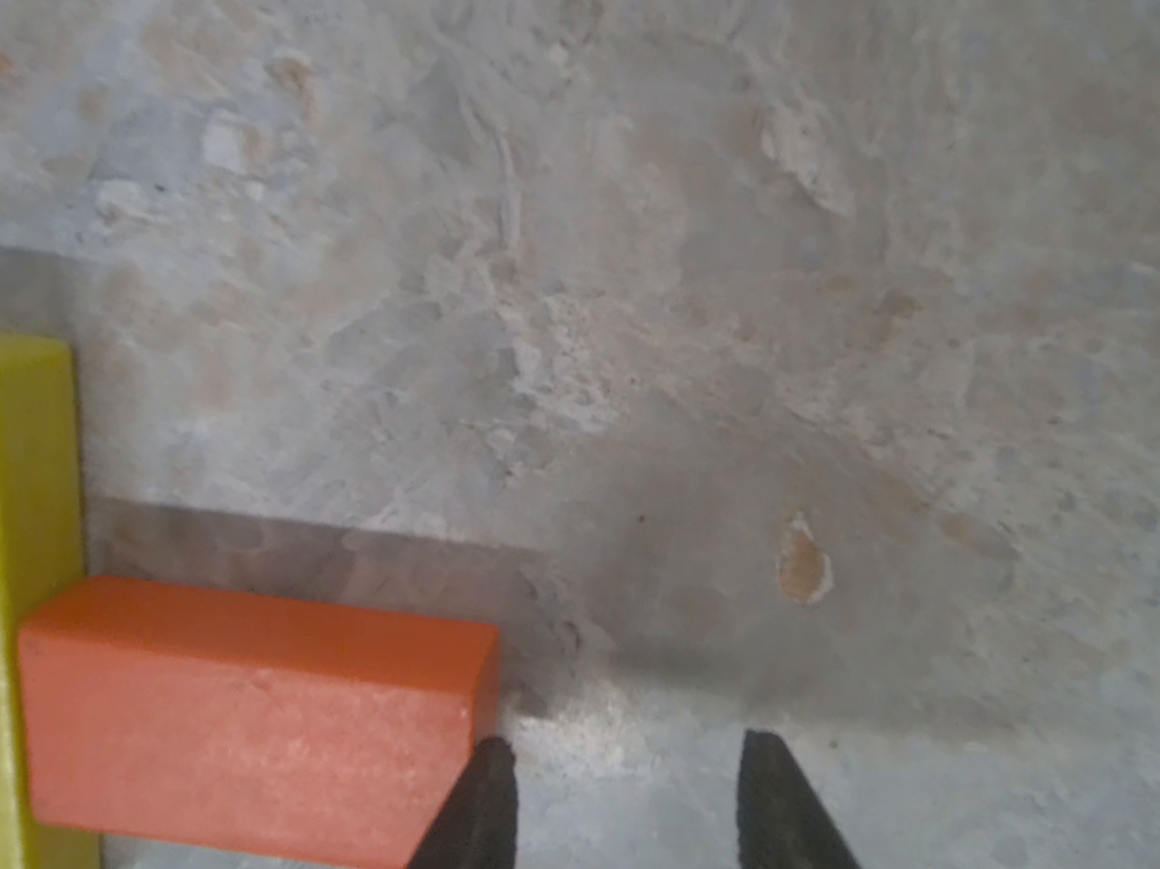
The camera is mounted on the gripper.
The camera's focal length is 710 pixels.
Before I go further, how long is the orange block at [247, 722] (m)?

0.062 m

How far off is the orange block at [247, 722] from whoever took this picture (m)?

0.094 m

